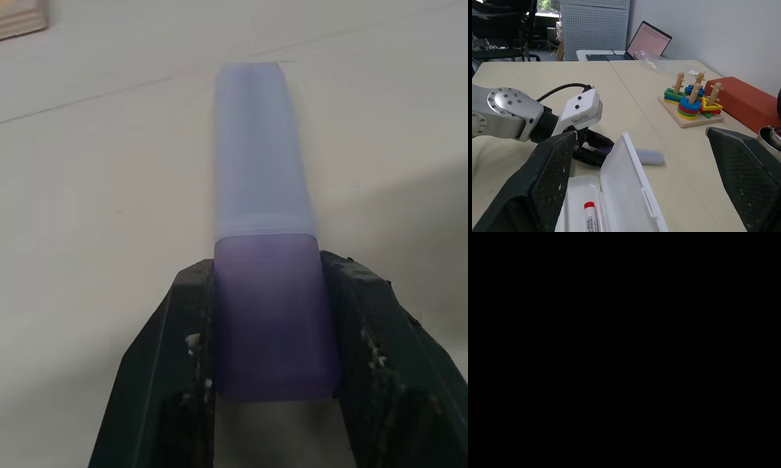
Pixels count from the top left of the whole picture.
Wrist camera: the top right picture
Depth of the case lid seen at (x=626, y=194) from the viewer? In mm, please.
approx. 224 millimetres
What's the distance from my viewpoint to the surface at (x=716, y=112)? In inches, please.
approx. 19.1 inches
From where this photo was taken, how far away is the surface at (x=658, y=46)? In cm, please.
approx. 104.5 centimetres
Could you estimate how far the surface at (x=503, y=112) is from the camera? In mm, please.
approx. 246 millimetres
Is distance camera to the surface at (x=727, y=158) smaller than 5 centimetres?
no
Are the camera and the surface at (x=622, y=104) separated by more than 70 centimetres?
no
